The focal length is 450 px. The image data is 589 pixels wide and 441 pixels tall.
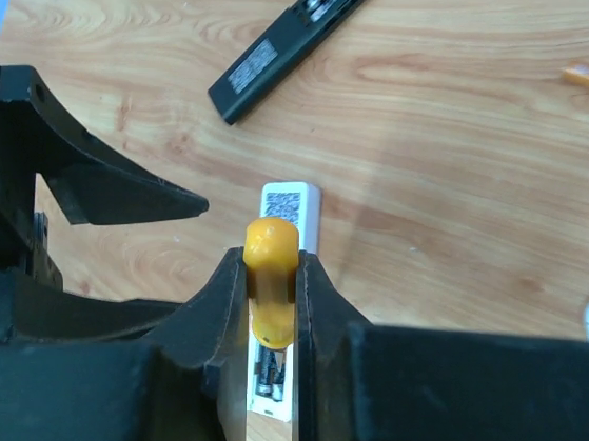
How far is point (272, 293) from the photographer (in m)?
0.133

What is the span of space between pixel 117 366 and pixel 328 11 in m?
0.314

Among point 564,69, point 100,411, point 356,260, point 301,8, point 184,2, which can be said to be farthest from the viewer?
point 184,2

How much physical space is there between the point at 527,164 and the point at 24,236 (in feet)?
0.799

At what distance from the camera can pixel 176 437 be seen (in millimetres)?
52

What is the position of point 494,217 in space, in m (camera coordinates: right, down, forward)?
(0.108, -0.002, 0.249)

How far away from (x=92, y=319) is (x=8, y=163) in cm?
6.7

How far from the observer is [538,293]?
23.5cm

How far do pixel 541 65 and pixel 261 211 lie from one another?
181mm

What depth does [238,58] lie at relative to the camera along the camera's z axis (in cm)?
33.7

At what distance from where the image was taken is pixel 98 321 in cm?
16.6

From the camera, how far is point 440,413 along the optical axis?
32mm

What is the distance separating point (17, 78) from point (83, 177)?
54 mm

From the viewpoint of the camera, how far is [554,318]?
0.756 feet

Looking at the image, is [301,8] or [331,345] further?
[301,8]

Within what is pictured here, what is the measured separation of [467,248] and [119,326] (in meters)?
0.184

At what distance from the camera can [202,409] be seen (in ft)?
0.178

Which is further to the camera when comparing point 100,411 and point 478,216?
point 478,216

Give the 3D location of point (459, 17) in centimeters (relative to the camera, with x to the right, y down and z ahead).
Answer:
(9.8, -12.2, 27.1)

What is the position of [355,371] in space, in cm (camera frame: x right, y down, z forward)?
(0.5, 1.2, 3.7)

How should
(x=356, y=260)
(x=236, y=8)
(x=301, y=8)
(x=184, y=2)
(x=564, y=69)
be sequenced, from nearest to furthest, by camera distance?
(x=564, y=69), (x=356, y=260), (x=301, y=8), (x=236, y=8), (x=184, y=2)

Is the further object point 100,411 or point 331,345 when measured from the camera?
point 331,345

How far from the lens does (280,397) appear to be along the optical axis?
0.919ft
